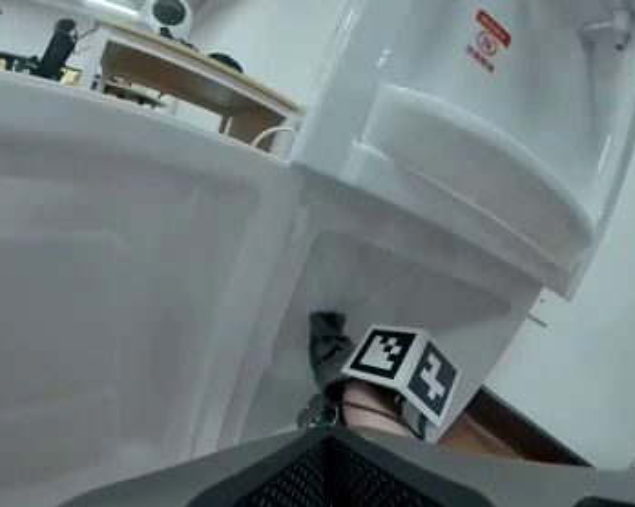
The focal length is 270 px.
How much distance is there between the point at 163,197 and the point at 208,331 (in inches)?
3.60

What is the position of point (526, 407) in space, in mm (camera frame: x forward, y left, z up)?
(615, -629, -449)

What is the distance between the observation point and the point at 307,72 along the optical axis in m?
1.39

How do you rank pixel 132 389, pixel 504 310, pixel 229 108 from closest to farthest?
pixel 132 389 < pixel 504 310 < pixel 229 108

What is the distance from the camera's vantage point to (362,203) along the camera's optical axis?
181 mm

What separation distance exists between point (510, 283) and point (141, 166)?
29.8 cm

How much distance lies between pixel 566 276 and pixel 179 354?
32.6cm

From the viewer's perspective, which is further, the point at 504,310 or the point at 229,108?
the point at 229,108

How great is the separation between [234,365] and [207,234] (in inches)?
4.10

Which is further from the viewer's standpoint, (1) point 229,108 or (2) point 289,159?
(1) point 229,108

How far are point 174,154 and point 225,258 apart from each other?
0.07m

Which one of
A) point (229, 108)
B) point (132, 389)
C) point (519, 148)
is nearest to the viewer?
point (519, 148)

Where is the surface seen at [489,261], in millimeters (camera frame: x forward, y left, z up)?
(220, -153, -4)

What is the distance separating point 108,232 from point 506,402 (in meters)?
0.99

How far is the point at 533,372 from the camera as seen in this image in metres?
0.61

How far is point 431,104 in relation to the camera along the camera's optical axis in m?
0.13

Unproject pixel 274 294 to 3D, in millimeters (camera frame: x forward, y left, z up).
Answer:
(185, 30, -28)

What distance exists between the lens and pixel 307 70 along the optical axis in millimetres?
1388

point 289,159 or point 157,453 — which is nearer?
point 289,159

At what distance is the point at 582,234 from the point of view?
15.5 cm

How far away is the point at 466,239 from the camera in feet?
0.56

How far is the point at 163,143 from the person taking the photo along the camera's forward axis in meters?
0.10

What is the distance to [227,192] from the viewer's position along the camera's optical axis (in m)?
0.14
